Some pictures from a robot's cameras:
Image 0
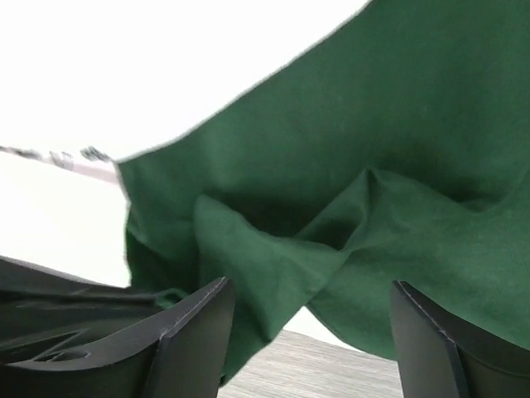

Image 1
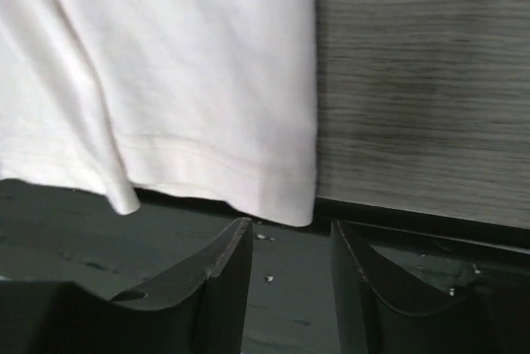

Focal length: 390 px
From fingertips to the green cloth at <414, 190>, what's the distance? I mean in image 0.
approx. 0.074 metres
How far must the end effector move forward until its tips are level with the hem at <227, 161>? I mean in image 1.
approx. 0.040 metres
